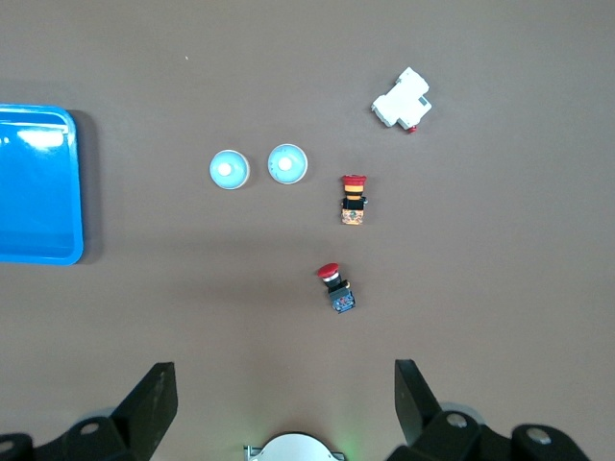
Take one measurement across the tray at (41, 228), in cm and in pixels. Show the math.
True size ≈ 26.3 cm
Edges: (41, 106), (41, 263)
Size in pixels = 263 - 106 = 157 px
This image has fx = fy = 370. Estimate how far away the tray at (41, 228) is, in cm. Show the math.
Depth = focal length × true size / size in pixels = 370 × 26.3 / 157 = 62.0 cm
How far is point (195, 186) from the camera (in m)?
0.627
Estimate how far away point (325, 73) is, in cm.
58.2
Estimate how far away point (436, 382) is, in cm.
65.9
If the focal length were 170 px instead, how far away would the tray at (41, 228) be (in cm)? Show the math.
Depth = focal length × true size / size in pixels = 170 × 26.3 / 157 = 28.5 cm
